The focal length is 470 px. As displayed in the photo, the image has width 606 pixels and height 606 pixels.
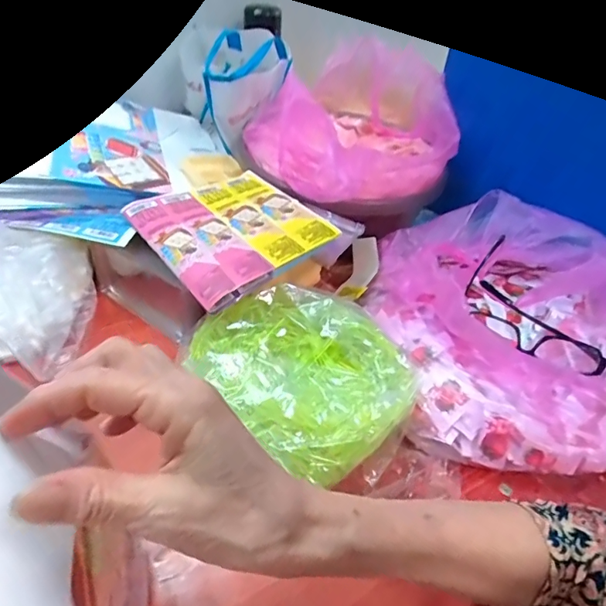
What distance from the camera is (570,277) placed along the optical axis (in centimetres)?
52.9

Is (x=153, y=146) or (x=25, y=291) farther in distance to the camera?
(x=153, y=146)

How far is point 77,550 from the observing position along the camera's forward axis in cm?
19.5

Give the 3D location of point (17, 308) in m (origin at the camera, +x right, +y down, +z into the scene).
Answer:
(-0.268, 0.005, 0.442)

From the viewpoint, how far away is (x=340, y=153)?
53.3 centimetres

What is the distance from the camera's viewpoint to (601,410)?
1.388 ft

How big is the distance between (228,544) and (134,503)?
0.039m

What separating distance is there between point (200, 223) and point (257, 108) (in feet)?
0.920

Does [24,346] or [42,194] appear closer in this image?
[24,346]

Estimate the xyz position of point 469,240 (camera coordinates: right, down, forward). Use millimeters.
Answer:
(206, -78, 582)

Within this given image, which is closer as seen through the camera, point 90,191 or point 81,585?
point 81,585

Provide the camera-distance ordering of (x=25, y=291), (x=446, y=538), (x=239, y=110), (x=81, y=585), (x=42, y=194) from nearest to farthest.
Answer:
(x=81, y=585), (x=446, y=538), (x=25, y=291), (x=42, y=194), (x=239, y=110)

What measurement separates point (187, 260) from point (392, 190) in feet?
0.976

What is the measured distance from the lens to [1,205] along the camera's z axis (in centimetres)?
52.9

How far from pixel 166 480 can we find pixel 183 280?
11.22 inches

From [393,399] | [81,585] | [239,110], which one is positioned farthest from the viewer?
[239,110]

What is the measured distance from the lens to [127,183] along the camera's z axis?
586 millimetres

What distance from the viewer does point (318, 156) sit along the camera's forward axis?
21.88 inches

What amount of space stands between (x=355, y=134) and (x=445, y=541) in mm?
661

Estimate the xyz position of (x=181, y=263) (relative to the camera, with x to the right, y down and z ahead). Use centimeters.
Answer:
(-11.8, -3.9, 45.7)

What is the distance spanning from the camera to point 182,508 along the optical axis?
7.01 inches

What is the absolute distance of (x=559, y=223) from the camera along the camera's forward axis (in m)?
0.519

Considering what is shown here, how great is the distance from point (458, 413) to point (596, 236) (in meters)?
0.245
